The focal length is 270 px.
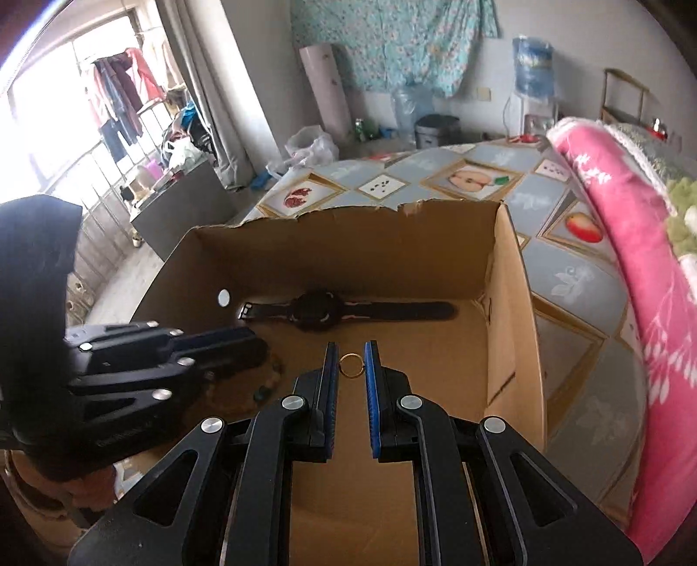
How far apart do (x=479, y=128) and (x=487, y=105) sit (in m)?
0.191

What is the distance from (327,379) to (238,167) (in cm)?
183.6

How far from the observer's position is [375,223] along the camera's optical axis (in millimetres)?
209

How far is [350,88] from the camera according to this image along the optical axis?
4.875ft

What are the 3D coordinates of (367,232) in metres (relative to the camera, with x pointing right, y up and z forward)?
(0.010, 0.046, 0.215)

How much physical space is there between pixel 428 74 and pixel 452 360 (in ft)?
5.955

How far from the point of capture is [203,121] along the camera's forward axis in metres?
1.242

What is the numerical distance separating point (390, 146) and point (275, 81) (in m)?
0.853

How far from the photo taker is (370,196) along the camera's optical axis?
0.406m

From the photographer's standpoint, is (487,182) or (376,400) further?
(487,182)

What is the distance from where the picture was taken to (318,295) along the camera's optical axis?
0.271 m

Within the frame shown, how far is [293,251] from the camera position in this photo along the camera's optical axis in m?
0.243

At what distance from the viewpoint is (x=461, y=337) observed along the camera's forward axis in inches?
8.88

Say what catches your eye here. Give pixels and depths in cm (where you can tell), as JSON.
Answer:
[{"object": "open cardboard box", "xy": [349, 213], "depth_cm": 20.7}, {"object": "black wristwatch", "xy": [314, 311], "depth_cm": 26.0}, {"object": "similar gold ring", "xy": [351, 365]}]

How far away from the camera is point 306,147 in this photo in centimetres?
149.3

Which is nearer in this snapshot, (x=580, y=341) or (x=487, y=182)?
(x=580, y=341)

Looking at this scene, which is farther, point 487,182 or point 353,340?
point 487,182

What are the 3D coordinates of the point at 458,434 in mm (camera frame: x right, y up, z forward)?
(31, -44, 69)
